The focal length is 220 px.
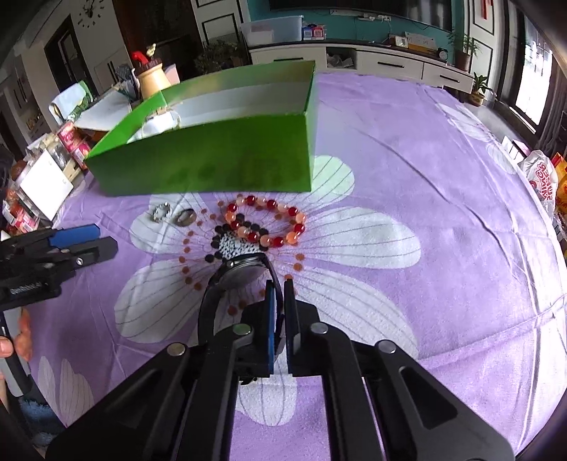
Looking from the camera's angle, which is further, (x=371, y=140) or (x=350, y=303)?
(x=371, y=140)

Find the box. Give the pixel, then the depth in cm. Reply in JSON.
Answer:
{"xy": [213, 167], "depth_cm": 17.6}

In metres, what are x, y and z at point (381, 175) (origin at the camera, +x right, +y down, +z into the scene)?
(0.097, -0.053, 0.190)

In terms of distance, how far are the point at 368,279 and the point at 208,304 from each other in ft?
0.340

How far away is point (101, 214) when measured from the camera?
0.727 feet

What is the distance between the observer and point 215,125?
139mm

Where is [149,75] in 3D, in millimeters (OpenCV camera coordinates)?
(-258, -307, 288)

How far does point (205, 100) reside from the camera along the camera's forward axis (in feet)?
1.018

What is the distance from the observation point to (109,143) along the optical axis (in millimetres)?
218

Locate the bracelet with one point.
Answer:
(269, 222)

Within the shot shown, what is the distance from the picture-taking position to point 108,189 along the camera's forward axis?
224mm

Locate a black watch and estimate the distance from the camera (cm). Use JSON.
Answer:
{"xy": [241, 271], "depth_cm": 12.3}

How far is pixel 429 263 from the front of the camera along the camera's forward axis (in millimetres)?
132

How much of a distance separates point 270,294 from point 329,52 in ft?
6.392

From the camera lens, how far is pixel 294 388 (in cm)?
10.2

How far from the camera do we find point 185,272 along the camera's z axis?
0.517 ft

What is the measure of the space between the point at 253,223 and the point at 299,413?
5.60 inches

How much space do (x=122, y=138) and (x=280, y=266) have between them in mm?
301

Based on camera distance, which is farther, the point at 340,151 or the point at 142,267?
the point at 340,151

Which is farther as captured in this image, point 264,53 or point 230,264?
point 264,53
